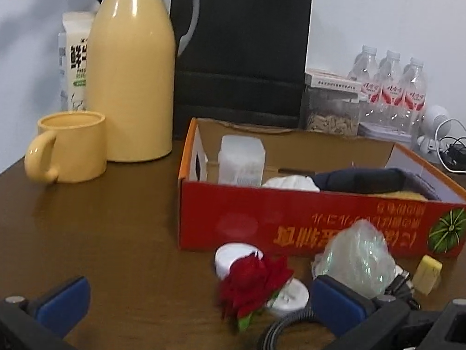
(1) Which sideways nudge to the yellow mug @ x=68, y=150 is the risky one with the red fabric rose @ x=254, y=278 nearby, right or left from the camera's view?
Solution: Right
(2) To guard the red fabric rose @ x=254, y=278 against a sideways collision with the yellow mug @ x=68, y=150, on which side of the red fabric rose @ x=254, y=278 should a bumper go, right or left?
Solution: Left
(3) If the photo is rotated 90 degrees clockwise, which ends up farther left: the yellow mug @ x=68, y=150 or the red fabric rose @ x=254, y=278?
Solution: The red fabric rose
